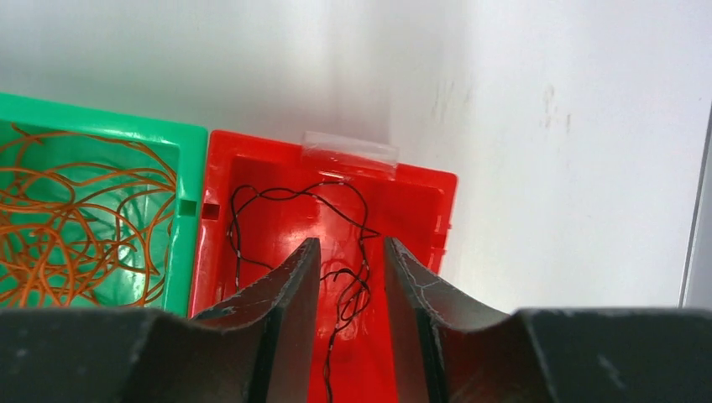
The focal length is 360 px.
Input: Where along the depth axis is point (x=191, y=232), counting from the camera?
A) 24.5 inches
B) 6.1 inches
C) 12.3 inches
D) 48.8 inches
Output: B
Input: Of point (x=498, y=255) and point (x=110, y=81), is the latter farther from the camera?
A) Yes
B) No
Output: B
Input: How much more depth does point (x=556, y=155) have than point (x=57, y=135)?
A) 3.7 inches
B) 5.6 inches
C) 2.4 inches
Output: A
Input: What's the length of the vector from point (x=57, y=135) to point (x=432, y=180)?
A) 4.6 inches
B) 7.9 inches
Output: B
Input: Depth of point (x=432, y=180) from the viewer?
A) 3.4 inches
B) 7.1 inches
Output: B
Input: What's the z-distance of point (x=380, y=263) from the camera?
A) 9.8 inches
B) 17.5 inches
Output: A
